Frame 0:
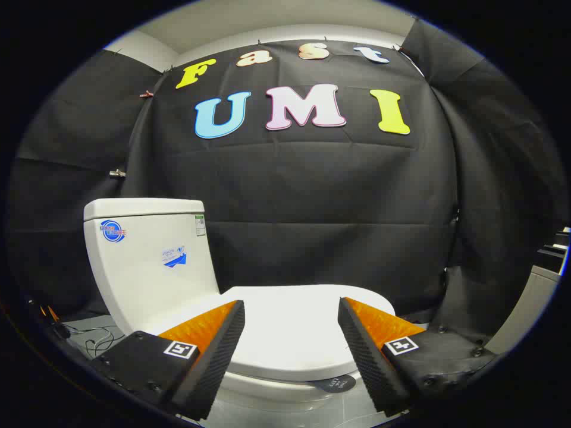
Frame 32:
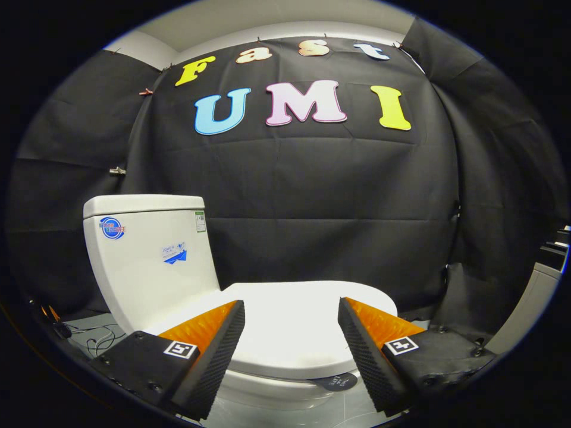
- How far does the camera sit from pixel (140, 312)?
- 25 cm.
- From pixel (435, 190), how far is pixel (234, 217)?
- 90 cm.
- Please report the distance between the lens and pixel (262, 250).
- 80 cm.
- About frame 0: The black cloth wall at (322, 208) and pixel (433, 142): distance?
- 68 cm.
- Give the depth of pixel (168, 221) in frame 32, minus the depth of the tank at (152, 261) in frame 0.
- 7 cm.
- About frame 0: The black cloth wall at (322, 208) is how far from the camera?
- 76 cm.
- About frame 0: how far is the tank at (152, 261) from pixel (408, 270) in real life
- 92 cm.
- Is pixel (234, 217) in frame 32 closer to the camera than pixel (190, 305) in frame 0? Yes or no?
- No.
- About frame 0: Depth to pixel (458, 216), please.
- 66 cm.
